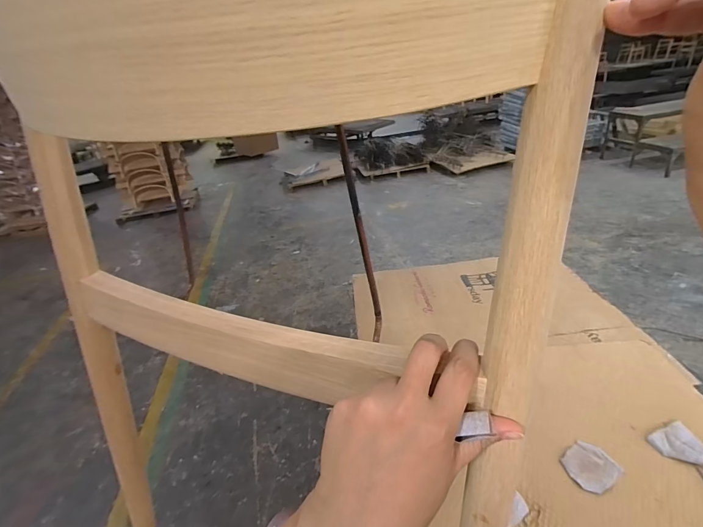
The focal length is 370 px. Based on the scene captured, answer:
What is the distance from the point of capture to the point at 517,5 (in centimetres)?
17.7

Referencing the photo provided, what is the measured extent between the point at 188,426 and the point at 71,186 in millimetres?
1879

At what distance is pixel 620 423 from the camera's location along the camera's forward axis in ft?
3.326

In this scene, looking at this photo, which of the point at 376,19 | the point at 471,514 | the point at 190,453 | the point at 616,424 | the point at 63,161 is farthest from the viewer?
the point at 190,453

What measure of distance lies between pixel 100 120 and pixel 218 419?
2019 millimetres

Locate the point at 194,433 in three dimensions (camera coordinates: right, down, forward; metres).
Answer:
(-0.806, 0.875, 1.880)

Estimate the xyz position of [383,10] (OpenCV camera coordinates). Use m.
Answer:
(0.014, -0.114, 0.164)

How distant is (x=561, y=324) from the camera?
4.609 ft

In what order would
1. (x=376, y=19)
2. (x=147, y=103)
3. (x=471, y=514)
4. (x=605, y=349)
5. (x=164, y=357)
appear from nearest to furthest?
(x=376, y=19)
(x=147, y=103)
(x=471, y=514)
(x=605, y=349)
(x=164, y=357)

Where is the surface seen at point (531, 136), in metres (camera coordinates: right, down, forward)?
(0.100, -0.070, 0.202)

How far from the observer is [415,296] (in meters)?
1.645

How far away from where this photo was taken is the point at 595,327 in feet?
4.464

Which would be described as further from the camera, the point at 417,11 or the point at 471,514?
the point at 471,514

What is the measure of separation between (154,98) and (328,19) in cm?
10.0

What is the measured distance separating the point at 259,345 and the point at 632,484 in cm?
104.0

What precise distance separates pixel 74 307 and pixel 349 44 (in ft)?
1.461

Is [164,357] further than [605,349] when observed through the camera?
Yes

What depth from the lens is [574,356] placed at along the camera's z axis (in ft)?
4.109

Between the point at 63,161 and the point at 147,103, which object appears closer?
the point at 147,103

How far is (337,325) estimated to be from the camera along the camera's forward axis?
2549 mm

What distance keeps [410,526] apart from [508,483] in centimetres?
9.8

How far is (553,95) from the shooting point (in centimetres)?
19.1

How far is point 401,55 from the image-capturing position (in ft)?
0.576
